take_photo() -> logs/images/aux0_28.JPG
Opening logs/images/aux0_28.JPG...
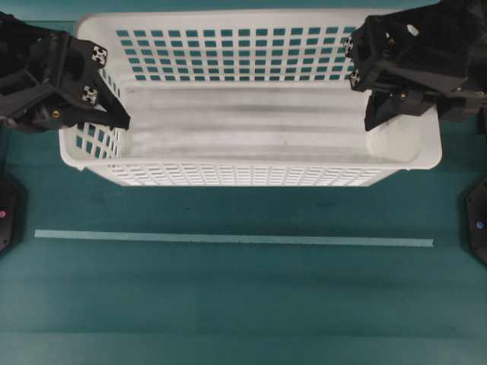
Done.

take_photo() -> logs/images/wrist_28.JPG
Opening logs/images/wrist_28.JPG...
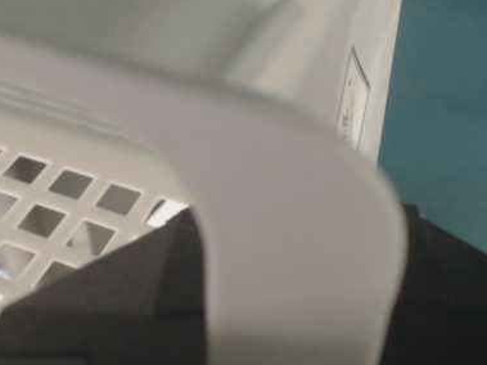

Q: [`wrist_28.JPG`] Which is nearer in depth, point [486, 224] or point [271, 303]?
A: Point [271, 303]
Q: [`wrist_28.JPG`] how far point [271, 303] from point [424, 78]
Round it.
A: 19 in
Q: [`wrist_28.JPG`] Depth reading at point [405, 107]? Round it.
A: 22 in
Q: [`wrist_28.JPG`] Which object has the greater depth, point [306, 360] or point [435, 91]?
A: Point [435, 91]
